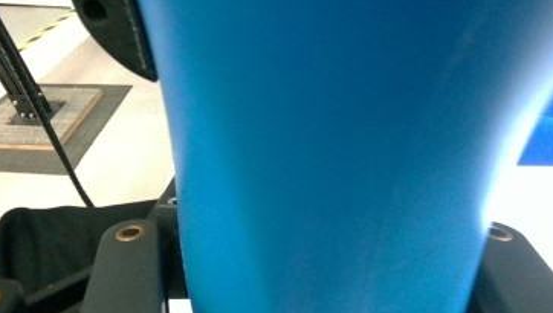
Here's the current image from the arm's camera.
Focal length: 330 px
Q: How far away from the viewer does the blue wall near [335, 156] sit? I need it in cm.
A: 4.7
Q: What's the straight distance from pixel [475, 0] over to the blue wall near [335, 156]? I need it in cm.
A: 2.4
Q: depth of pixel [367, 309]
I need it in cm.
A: 6.1
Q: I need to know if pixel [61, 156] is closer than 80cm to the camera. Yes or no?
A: Yes
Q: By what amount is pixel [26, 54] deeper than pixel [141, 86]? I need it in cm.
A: 30.8
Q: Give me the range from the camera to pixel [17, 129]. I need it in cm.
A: 143.1
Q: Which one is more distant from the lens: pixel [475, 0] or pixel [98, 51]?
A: pixel [98, 51]
